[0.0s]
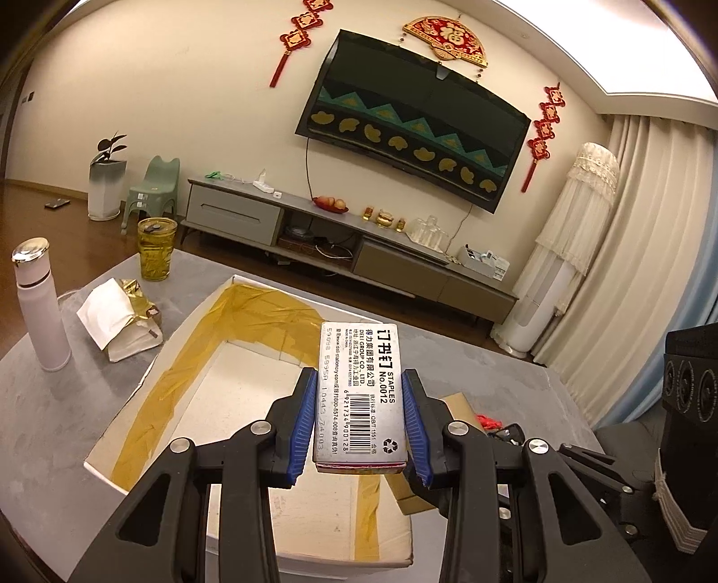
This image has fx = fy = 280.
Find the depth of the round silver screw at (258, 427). 7 cm.
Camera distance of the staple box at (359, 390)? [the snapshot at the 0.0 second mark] 11 cm.
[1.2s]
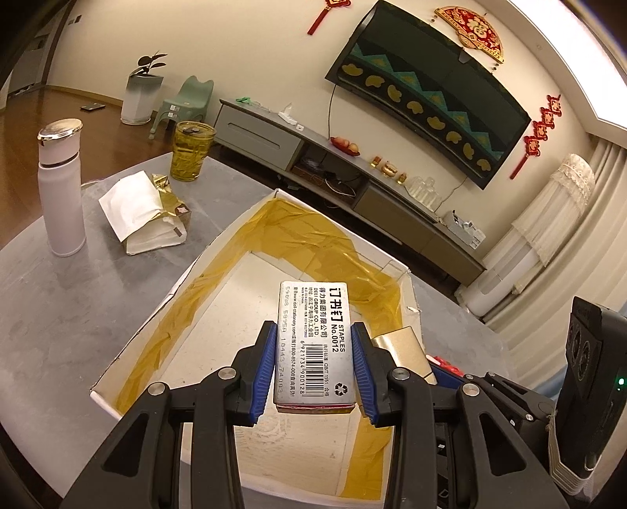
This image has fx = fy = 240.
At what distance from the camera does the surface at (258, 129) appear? 131 cm.
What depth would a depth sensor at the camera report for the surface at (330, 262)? 35 cm.
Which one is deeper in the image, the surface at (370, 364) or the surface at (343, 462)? The surface at (343, 462).
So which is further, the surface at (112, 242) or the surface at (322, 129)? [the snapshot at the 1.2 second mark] The surface at (322, 129).
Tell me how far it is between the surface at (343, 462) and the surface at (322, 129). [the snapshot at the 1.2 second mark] 181 cm.
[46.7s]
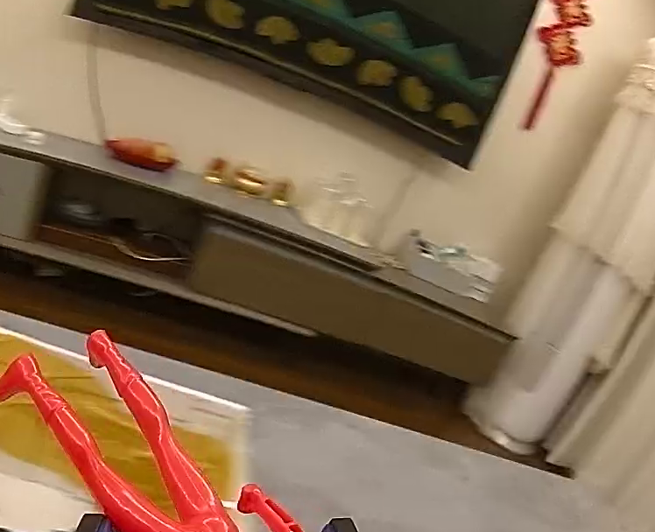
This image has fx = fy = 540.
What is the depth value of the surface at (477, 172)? 202 cm.
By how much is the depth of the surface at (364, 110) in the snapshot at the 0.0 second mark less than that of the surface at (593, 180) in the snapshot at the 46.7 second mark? 49 cm.
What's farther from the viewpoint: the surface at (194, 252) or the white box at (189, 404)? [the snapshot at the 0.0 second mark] The surface at (194, 252).
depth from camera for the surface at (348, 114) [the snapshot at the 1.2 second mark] 145 cm.
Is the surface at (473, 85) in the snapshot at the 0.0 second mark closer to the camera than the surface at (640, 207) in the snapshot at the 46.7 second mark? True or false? True.
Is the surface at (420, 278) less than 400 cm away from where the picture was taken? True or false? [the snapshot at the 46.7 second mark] True.
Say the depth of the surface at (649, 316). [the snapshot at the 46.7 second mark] 184 cm.
